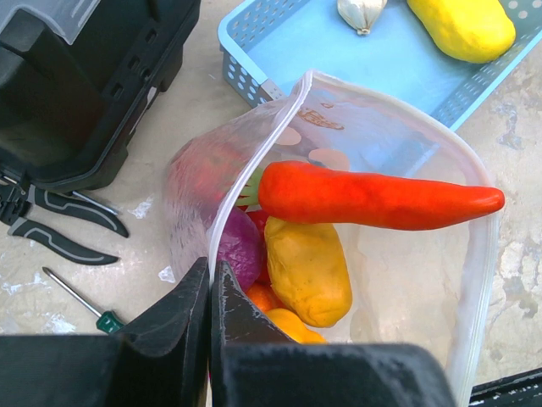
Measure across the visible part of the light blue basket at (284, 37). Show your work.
True span ≈ 27.4 cm
Edge pixels: (223, 65), (516, 65)
Span in the image = 516 − 223 = 293 px
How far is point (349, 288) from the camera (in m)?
0.251
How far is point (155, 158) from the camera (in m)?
0.375
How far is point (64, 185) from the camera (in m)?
0.256
